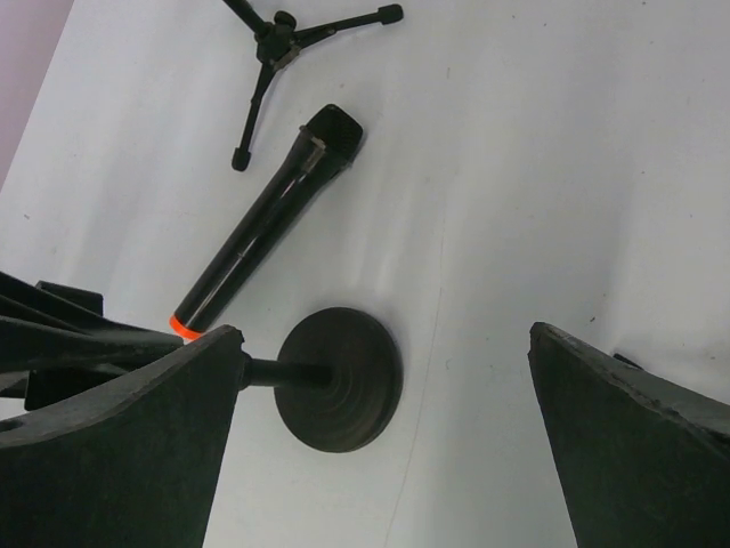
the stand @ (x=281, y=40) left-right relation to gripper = Left.
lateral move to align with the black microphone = 5 cm to the left.
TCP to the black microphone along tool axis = 25 cm.
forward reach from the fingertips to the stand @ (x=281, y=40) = 38 cm.
